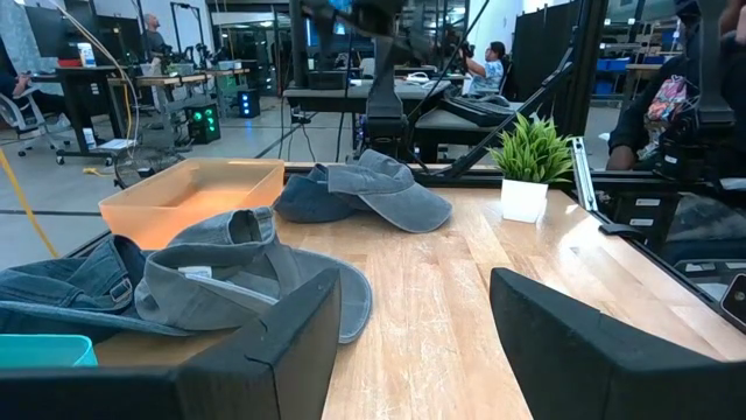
Question: if the hand moves 0.58 metres straight ahead, does it still fall short of the grey hat at [377, 180]
(yes/no)
Answer: No

Question: Within 0.05 metres, is the end effector aimed at the grey hat at [377, 180]? (yes/no)
Answer: No

